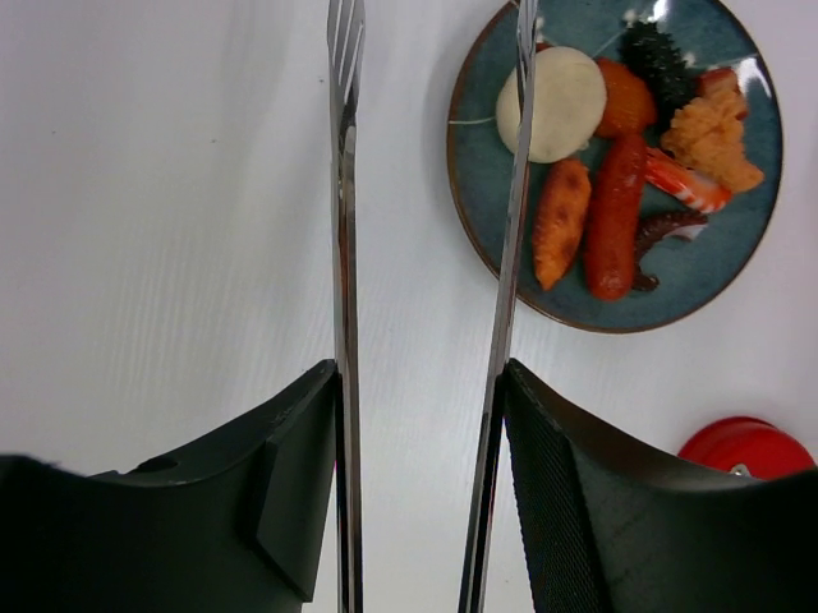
[request] In the real world, how long is the food at (566, 192)?
[reply] 0.076 meters.
[request] Please give distance of the blue plate at (697, 268) from the food at (566, 192).
[reply] 0.104 meters.
